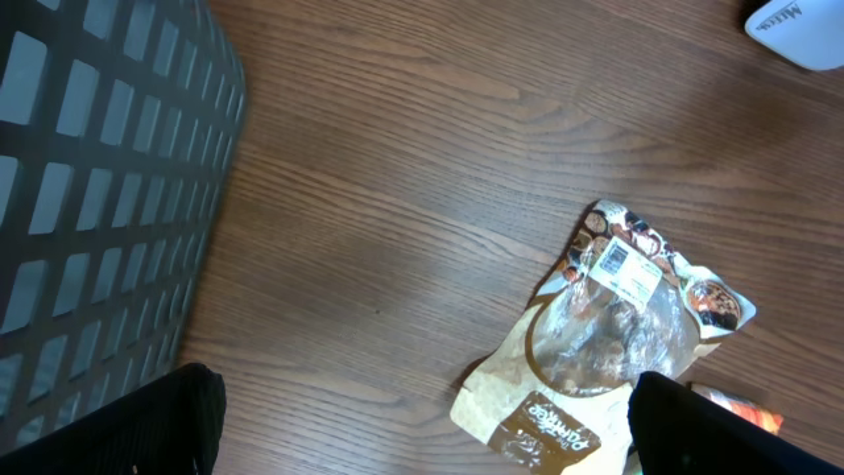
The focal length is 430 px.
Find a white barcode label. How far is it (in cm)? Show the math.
Position in the image: (625, 272)
Edges: (602, 255), (653, 291)
Apparent size = √((653 - 602)² + (291 - 255)²) = 62 px
True size ≈ 4.8 cm
Distance from the camera = focal length · true size / apparent size = 430 · 4.8 / 62 = 33.3 cm
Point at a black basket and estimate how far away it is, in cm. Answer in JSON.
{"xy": [124, 91], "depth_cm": 18.1}
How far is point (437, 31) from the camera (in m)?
0.360
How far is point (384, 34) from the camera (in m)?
0.358
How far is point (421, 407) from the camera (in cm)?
37.7
